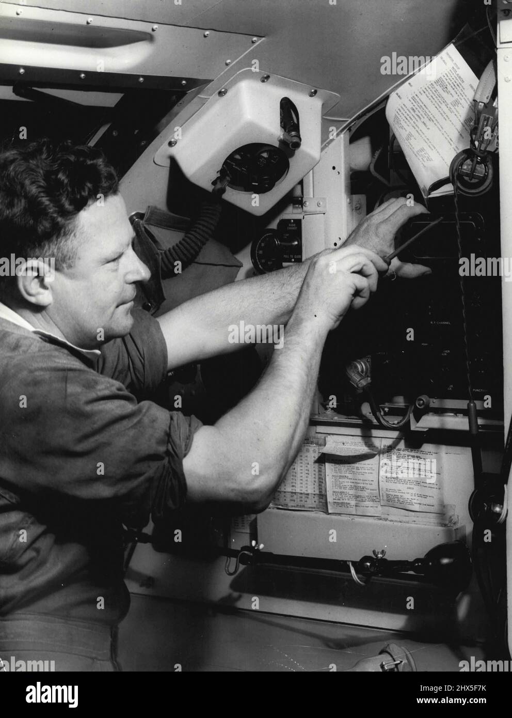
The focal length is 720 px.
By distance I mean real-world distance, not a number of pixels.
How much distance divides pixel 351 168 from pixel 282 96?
0.34 metres

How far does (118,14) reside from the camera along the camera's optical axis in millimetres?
1686

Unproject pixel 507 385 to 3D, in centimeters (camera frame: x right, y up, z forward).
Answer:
(54, -6, 156)

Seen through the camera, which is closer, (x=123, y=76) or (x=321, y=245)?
(x=123, y=76)

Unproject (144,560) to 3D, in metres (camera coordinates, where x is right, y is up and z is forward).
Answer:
(-0.38, -0.69, 2.48)

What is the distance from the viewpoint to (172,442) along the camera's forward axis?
1414mm

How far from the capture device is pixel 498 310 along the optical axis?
6.20 ft

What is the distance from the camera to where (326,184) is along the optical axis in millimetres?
2180

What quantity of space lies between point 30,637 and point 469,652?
1145 mm

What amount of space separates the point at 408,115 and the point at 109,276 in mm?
871

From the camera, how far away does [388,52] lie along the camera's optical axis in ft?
6.05

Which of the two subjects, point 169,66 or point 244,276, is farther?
point 244,276

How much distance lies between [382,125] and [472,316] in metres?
0.63

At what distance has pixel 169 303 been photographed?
221 centimetres

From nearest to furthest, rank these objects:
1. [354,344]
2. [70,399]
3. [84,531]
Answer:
[70,399] → [84,531] → [354,344]

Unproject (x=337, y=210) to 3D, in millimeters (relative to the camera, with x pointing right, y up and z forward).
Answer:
(243, 444, 2168)

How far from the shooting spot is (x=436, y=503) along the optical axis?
2037mm

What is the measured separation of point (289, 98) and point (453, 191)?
52 centimetres

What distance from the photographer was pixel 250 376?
225 centimetres

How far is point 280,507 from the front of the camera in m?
2.24

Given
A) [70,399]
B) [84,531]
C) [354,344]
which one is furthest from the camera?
[354,344]

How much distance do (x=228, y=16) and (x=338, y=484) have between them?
130 centimetres

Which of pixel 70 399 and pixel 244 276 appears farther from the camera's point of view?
pixel 244 276
